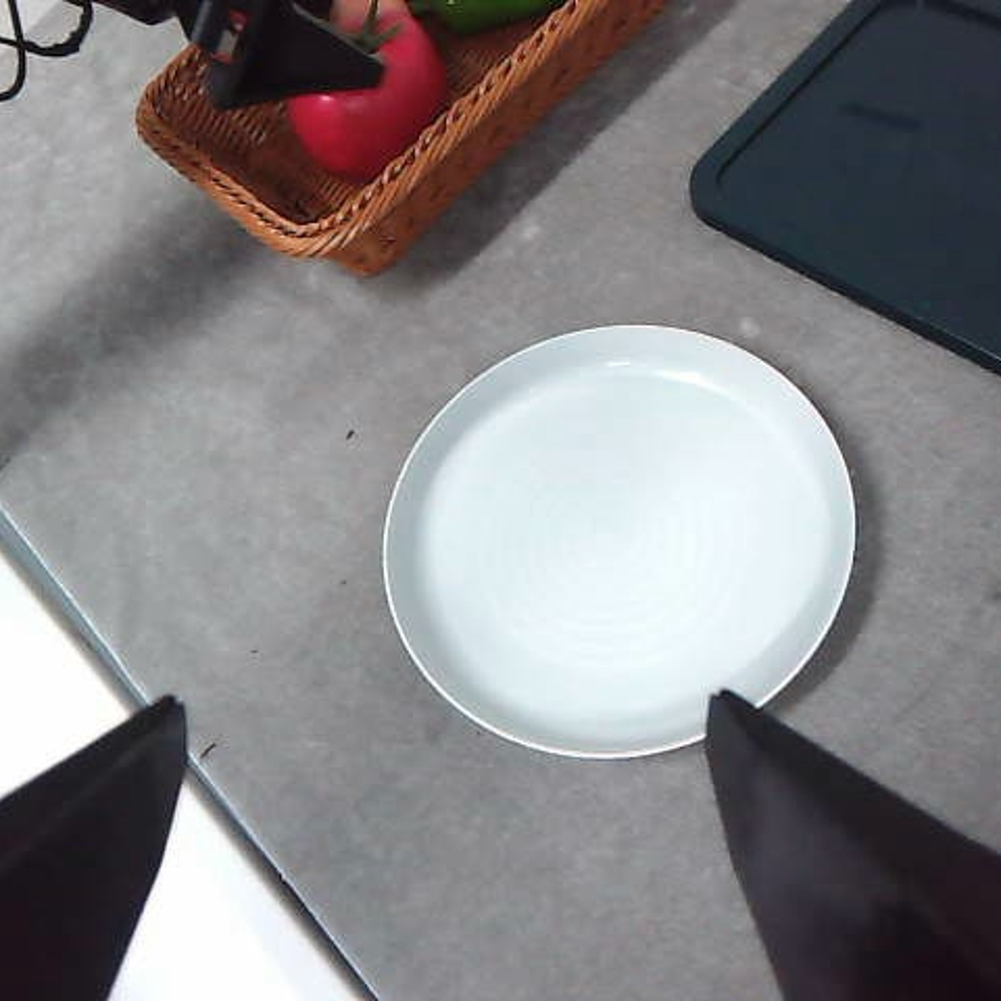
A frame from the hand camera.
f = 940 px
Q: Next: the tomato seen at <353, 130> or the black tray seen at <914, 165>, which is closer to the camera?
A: The black tray
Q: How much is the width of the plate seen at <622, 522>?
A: 18.5 cm
